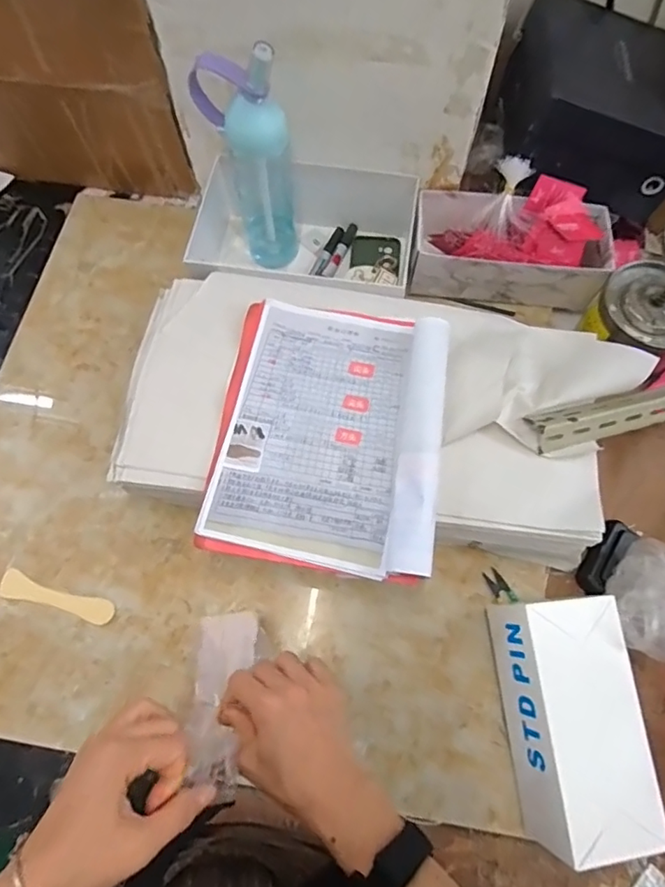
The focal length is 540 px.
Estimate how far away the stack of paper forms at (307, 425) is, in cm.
61.3
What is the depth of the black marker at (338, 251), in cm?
84.5
